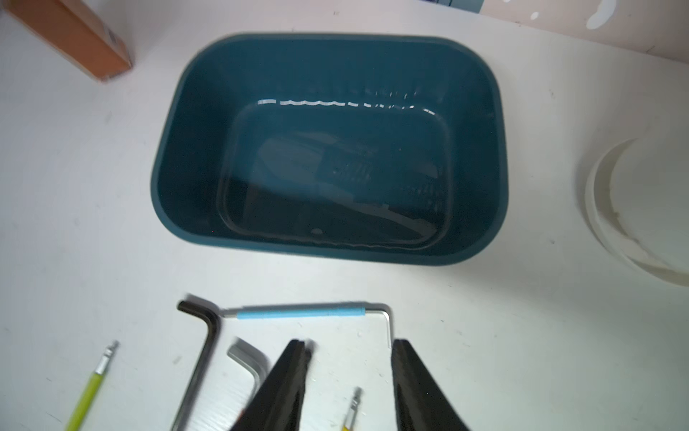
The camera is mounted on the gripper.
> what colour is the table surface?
the table surface is white.
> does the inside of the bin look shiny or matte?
it looks shiny, with light reflecting off the inside.
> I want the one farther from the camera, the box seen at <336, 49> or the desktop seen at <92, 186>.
the desktop
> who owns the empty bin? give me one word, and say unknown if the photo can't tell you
unknown
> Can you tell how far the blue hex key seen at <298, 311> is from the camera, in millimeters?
206 millimeters
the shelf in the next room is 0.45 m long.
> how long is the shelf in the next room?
0.45 m
